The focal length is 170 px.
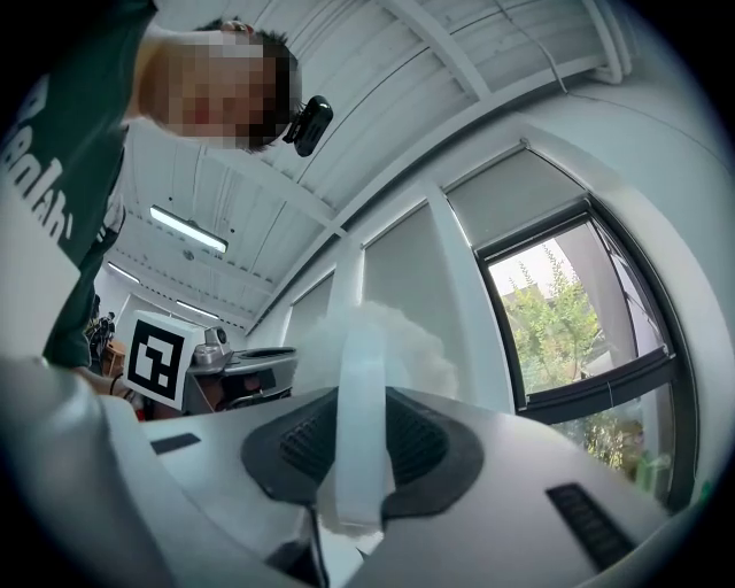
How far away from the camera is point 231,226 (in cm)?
171.0

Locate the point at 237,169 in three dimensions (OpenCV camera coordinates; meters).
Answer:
(-1.113, -1.082, 1.044)

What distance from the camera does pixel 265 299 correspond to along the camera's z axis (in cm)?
316.7

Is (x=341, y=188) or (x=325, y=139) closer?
(x=325, y=139)

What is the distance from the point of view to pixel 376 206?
1.406 m

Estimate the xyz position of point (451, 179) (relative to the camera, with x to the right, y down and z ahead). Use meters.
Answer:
(0.588, -0.849, 1.035)

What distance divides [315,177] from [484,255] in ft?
4.870

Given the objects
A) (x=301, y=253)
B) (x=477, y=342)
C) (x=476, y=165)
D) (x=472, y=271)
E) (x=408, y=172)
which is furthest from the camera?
(x=301, y=253)

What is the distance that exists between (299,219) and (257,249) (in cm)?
84.3

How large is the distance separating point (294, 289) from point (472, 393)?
2.493 metres

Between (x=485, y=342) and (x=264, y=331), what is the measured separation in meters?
3.709

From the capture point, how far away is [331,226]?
1.592 m

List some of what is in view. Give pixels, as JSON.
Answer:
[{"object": "white duster handle", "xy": [360, 435]}]

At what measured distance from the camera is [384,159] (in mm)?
1194

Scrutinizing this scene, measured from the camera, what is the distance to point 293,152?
112.2 centimetres

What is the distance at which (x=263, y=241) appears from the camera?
76.83 inches

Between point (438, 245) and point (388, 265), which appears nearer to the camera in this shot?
point (438, 245)

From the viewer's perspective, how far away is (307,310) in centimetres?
213.8
